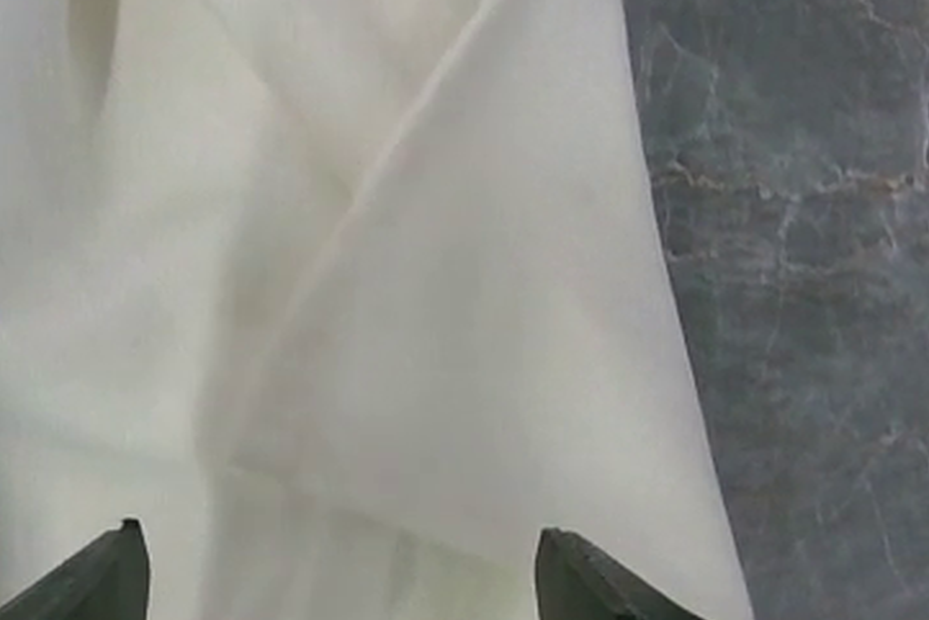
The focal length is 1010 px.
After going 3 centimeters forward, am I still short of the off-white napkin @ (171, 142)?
yes
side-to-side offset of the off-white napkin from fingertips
left 3.3 centimeters
